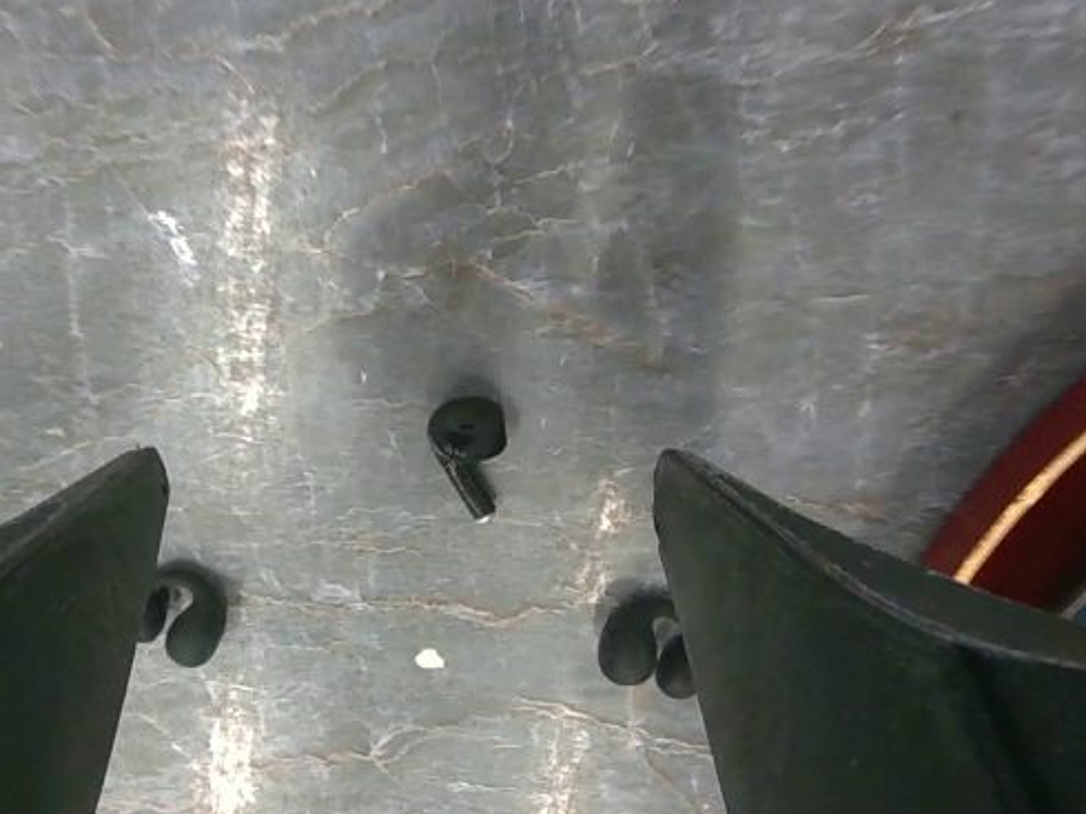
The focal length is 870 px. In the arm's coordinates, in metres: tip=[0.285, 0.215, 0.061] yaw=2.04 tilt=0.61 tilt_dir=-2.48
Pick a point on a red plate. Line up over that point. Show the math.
Red plate: pixel (1040, 526)
Spot straight below the gripper: (441, 376)
Offset right in the picture ~ 0.123 m
Offset up in the picture ~ -0.021 m
Picture right, in the arm's axes = (cos(yaw), sin(yaw)) = (cos(2.04), sin(2.04)) = (-0.452, 0.892)
Picture up, in the arm's axes = (-sin(yaw), cos(yaw)) = (-0.892, -0.452)
Move = offset right * picture right + offset up * picture up = 0.123 * (-0.452, 0.892) + (-0.021) * (-0.892, -0.452) = (-0.037, 0.119) m
Target = tip + move = (0.285, 0.215) + (-0.037, 0.119) = (0.248, 0.334) m
Length of the move = sqrt((-0.037)**2 + 0.119**2) = 0.125 m
Lined up before moving (within 0.02 m)? 0.125 >= 0.02, so no
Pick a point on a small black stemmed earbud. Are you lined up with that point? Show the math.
Small black stemmed earbud: pixel (193, 635)
Spot straight below the gripper: (441, 376)
Offset right in the picture ~ -0.062 m
Offset up in the picture ~ -0.067 m
Picture right, in the arm's axes = (cos(yaw), sin(yaw)) = (cos(2.04), sin(2.04)) = (-0.452, 0.892)
Picture up, in the arm's axes = (-sin(yaw), cos(yaw)) = (-0.892, -0.452)
Move = offset right * picture right + offset up * picture up = -0.062 * (-0.452, 0.892) + (-0.067) * (-0.892, -0.452) = (0.088, -0.025) m
Target = tip + move = (0.285, 0.215) + (0.088, -0.025) = (0.373, 0.190) m
Length of the move = sqrt(0.088**2 + (-0.025)**2) = 0.091 m
Lined up (within 0.02 m)? 0.091 >= 0.02, so no
